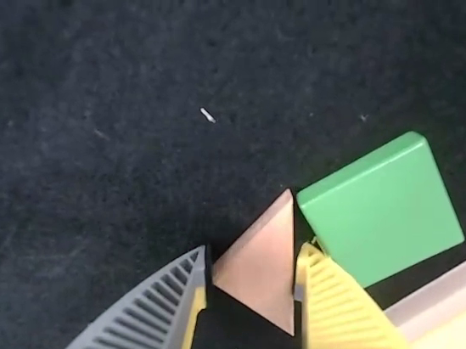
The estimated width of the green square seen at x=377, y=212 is 3.6 centimeters.
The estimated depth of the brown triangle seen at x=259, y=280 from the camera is 11.6 centimeters.
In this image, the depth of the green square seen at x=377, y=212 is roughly 10.6 centimeters.
